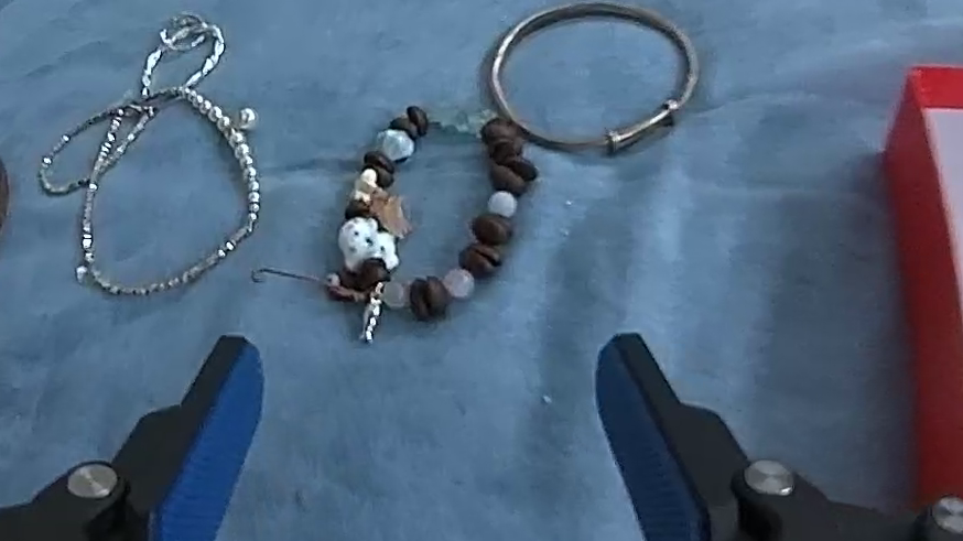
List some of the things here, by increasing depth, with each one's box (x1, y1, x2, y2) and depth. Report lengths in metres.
- brown beaded bracelet: [325, 106, 539, 343]; 0.195 m
- silver ring: [487, 0, 700, 154]; 0.200 m

